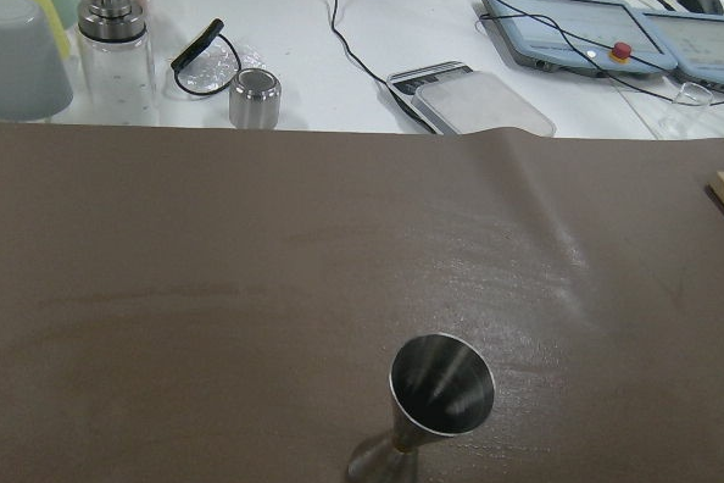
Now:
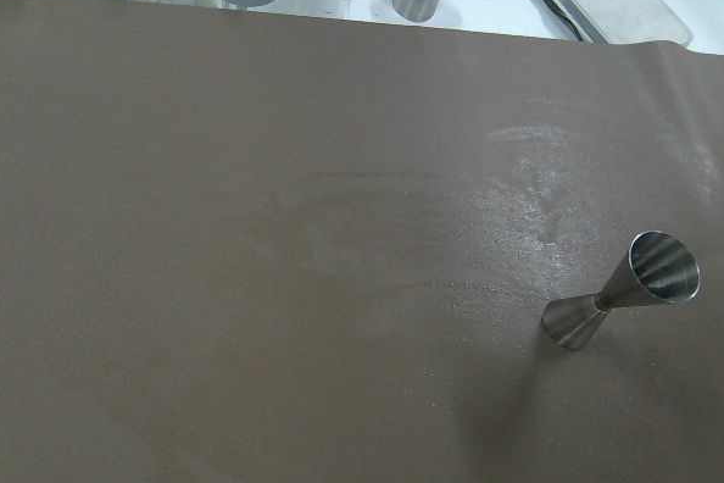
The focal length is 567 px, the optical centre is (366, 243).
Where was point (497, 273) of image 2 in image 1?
[289, 411]
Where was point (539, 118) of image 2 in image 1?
[360, 216]
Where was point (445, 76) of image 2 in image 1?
[246, 177]
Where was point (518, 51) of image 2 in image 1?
[339, 147]
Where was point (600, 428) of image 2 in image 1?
out of view
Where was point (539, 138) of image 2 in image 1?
[359, 238]
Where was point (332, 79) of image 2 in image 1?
[98, 189]
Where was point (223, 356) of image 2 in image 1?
out of view
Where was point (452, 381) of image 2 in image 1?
out of view
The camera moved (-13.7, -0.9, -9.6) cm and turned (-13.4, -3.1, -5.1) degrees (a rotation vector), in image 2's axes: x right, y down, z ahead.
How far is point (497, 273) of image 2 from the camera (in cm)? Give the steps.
Same point in image 1: (289, 411)
Lens distortion: small
With the camera's turn undone = (289, 411) rotated by (13.4, 3.1, 5.1) degrees = (314, 268)
Parallax in x = 314 - 497 = -183 px
Pixels from centre = 314 - 366 = -52 px
Depth = (focal length * move right - pixels from centre * move ahead) / parallax = (567 * (-13.7) - (-52) * (-9.6)) / (-183) = (-7767.9 - 499.2) / (-183) = -8267.1 / (-183) = 45.2 cm
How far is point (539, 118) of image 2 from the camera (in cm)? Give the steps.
Same point in image 1: (360, 216)
Lens distortion: small
With the camera's turn undone = (360, 216) rotated by (13.4, 3.1, 5.1) degrees = (400, 80)
Parallax in x = 400 - 539 = -139 px
Pixels from centre = 400 - 366 = 34 px
Depth = (focal length * move right - pixels from centre * move ahead) / parallax = (567 * (-13.7) - 34 * (-9.6)) / (-139) = (-7767.9 - (-326.4)) / (-139) = -7441.5 / (-139) = 53.5 cm
